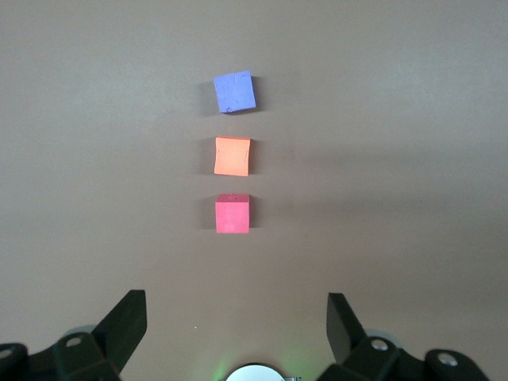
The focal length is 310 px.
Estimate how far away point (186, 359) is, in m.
0.697
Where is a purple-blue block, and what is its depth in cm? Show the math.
Position in the image: (233, 87)
Opposite edges: (231, 74), (238, 111)
Apparent size = √((238 − 231)² + (111 − 74)²) = 38 px
Physical size ≈ 5.9 cm
Depth = focal length × physical size / apparent size = 310 × 5.9 / 38 = 48.1 cm
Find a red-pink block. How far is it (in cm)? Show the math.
Position in the image: (232, 206)
Opposite edges: (232, 194), (232, 232)
Apparent size = 232 − 194 = 38 px
Physical size ≈ 7.4 cm
Depth = focal length × physical size / apparent size = 310 × 7.4 / 38 = 60.4 cm
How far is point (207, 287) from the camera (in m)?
0.655
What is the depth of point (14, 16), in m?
0.531
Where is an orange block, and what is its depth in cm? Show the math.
Position in the image: (232, 150)
Opposite edges: (231, 174), (233, 137)
Apparent size = √((233 − 231)² + (174 − 137)²) = 37 px
Physical size ≈ 6.4 cm
Depth = focal length × physical size / apparent size = 310 × 6.4 / 37 = 53.6 cm
